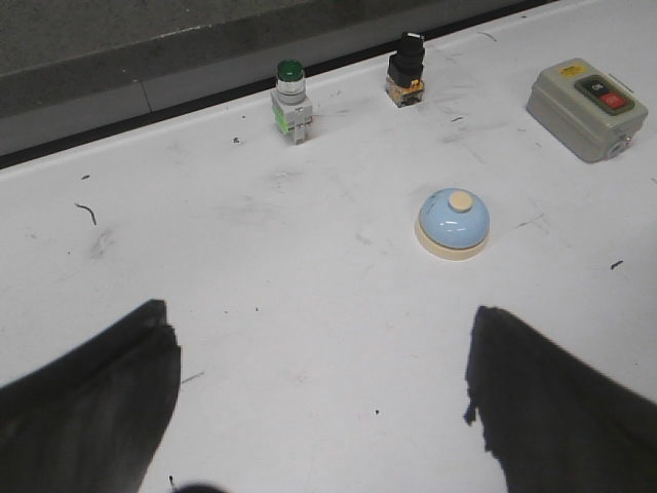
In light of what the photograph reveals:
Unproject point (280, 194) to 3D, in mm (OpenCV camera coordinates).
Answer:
(-45, -27, 470)

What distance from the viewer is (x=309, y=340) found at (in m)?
0.384

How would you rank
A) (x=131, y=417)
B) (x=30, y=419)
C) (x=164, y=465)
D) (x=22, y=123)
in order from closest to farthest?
(x=30, y=419), (x=131, y=417), (x=164, y=465), (x=22, y=123)

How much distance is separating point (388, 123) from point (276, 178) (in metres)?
0.137

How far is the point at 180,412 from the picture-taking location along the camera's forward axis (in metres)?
0.350

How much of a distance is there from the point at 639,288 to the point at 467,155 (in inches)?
7.45

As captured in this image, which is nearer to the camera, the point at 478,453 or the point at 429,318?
the point at 478,453

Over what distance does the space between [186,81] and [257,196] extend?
148mm

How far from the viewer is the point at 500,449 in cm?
9.7

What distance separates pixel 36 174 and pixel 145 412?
0.460 m

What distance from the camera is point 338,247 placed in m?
0.436

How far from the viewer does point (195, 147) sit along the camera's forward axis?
504 mm

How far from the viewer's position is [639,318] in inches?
15.77

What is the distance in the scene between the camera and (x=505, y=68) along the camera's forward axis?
0.589m

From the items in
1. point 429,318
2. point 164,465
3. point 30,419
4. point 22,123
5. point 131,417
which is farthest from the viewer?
point 22,123

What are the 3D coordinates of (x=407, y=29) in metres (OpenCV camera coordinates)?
(0.093, -0.232, 0.604)

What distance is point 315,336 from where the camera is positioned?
386 millimetres

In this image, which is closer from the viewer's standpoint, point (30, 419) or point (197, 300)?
point (30, 419)

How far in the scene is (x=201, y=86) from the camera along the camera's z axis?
527mm

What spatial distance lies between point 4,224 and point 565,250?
487mm

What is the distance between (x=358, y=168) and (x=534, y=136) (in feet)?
0.619

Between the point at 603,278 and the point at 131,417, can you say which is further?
the point at 603,278

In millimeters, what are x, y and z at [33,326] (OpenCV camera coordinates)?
(-225, 78, 386)
